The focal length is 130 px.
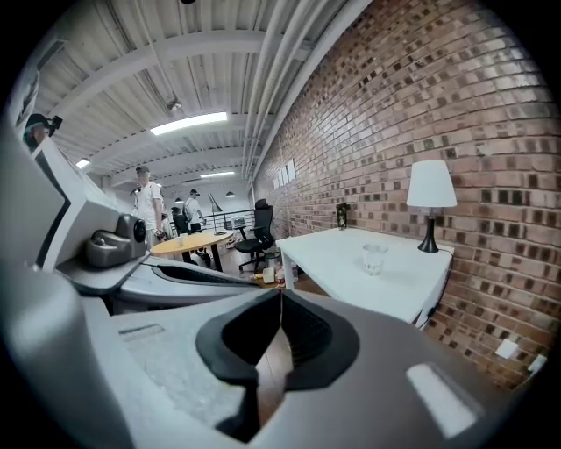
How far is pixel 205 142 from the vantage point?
3.148m

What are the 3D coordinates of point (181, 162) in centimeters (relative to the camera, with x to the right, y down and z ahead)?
(-323.0, -197.6, 341.4)

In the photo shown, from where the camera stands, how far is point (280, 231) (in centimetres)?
313.0

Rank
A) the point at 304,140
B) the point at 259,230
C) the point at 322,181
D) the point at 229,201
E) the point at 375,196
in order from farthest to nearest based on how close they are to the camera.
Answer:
the point at 229,201
the point at 259,230
the point at 304,140
the point at 322,181
the point at 375,196

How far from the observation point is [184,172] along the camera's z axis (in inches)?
171.82

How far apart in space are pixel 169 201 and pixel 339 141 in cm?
606.8

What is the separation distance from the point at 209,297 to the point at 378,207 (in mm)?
967

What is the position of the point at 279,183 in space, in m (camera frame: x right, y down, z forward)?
(-0.054, -0.825, 2.622)

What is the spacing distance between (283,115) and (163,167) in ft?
13.581

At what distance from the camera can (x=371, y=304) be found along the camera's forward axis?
0.250 metres

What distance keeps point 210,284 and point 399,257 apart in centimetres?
63.1

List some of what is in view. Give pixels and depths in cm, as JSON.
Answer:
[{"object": "cup", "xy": [374, 259], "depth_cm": 33.1}]

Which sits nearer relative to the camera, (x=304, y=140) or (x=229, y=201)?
(x=304, y=140)

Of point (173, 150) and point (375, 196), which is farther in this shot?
point (173, 150)

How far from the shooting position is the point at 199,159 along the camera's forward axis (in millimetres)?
3554

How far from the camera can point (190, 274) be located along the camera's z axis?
9.7cm

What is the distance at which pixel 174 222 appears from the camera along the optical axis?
2381 mm

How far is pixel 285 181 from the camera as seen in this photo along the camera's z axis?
2283 millimetres
